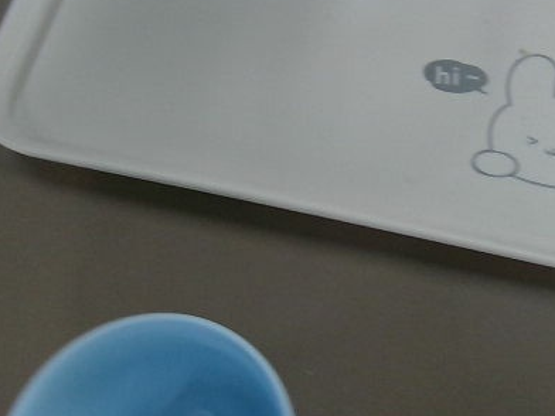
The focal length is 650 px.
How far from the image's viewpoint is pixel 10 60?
0.305 m

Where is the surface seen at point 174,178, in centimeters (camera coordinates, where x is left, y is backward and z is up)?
(4.2, -27.7, 1.2)

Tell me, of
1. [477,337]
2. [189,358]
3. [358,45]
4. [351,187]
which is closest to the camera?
[189,358]

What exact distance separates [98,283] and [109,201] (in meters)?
0.035

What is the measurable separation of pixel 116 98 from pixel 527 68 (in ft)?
0.604

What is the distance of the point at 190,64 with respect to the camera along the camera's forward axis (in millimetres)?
300

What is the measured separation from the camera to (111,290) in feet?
0.893

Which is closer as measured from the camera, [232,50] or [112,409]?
[112,409]

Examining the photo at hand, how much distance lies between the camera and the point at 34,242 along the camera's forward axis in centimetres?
28.2

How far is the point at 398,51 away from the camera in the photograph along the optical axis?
292 mm

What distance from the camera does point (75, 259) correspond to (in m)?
0.278

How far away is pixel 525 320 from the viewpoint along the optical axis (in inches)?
9.90

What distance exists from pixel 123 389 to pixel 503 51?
21.1 centimetres

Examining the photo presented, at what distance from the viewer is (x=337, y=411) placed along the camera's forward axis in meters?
0.249

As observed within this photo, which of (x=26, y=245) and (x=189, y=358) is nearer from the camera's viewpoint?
(x=189, y=358)

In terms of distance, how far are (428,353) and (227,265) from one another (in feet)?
0.287

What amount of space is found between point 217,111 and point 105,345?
0.133m

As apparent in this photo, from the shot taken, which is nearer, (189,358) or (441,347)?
(189,358)

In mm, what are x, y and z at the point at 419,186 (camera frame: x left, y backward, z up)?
(-60, -272, 9)

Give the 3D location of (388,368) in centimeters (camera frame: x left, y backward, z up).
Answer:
(-4.3, -25.2, -6.2)

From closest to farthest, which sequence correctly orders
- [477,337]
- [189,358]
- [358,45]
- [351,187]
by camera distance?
[189,358] < [477,337] < [351,187] < [358,45]

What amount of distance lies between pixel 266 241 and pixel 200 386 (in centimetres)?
6.8

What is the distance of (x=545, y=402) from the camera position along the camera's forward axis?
0.242 m
